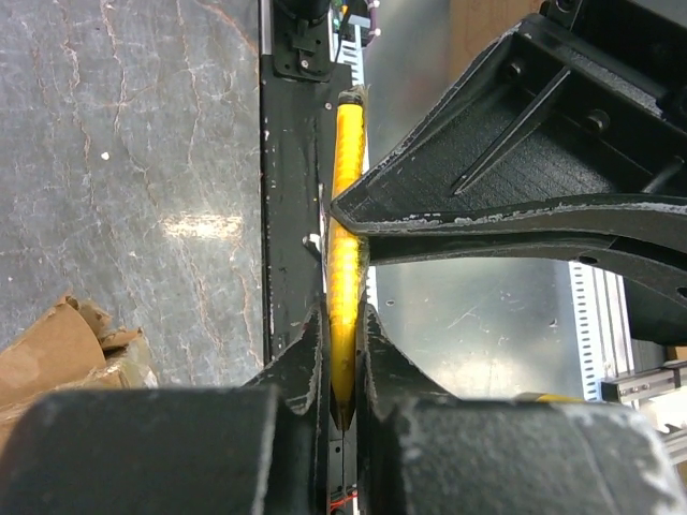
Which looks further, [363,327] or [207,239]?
[207,239]

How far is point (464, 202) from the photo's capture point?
0.126 meters

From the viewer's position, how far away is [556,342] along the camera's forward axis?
609 millimetres

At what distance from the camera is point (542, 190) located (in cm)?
12.3

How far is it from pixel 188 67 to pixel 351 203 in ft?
1.331

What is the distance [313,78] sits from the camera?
0.498 metres

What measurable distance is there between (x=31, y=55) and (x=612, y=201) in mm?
491

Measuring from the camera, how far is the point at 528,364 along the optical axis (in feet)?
1.908

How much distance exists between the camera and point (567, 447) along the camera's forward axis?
35 mm

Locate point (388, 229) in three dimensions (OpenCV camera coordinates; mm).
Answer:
(12, -9, 128)

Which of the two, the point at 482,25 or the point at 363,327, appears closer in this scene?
the point at 363,327

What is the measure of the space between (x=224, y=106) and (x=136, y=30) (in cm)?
11.2

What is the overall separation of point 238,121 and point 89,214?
17.8 centimetres

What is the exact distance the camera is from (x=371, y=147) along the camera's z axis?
0.525 m

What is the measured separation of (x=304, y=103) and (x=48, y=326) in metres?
0.388

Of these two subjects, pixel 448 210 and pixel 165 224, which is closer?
pixel 448 210

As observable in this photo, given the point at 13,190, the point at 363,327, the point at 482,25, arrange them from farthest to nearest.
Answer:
the point at 482,25
the point at 13,190
the point at 363,327

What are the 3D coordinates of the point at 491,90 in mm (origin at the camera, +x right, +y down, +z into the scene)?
(46, -55, 137)

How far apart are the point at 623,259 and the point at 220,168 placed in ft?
1.306

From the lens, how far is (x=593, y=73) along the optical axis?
116 millimetres

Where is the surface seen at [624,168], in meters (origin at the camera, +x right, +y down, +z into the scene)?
(0.080, -0.026, 0.121)

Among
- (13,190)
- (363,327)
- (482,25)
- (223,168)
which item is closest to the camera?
(363,327)

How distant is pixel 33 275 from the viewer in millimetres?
366
